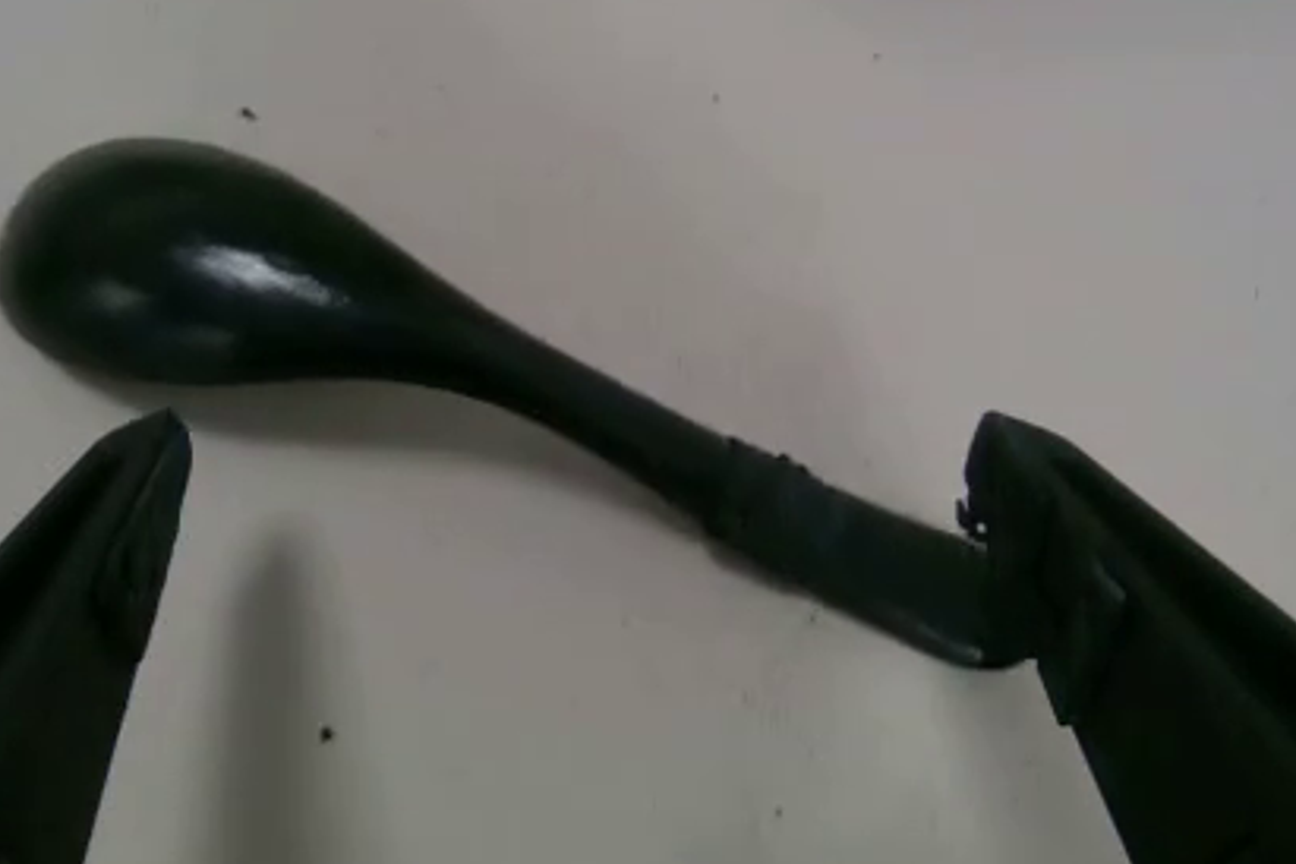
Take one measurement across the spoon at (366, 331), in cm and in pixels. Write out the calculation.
Physical span ~ 12.4 cm
Opposite edges: (14, 212), (862, 499)
Apparent span = sqrt((862 - 14)**2 + (499 - 212)**2) = 895 px
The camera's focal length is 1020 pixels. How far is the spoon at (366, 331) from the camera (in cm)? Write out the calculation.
Depth = focal length * physical span / apparent span = 1020 * 12.4 / 895 = 14.1 cm
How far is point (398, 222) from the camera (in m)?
0.154
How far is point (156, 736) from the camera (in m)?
0.131
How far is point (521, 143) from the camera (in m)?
0.160
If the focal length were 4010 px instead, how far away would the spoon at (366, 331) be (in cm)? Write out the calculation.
Depth = focal length * physical span / apparent span = 4010 * 12.4 / 895 = 55.6 cm
